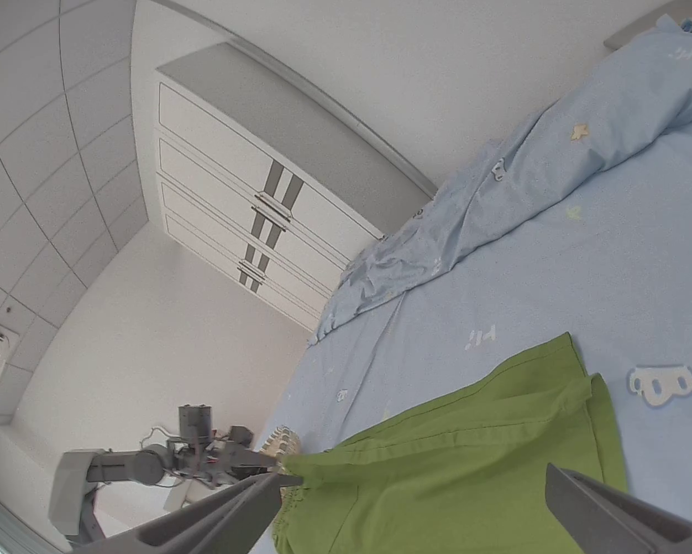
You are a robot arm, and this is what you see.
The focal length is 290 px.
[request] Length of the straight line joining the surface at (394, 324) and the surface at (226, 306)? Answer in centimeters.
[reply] 315.3 cm
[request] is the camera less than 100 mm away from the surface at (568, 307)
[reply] no
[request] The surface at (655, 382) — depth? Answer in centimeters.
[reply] The surface at (655, 382) sits about 11.9 cm away.
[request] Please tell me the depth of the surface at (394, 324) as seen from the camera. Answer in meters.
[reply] I'd estimate 0.633 m.
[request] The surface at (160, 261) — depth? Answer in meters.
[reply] Its depth is about 3.450 m.
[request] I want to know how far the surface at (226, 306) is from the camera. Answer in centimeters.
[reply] The camera is 338.2 cm from the surface at (226, 306).
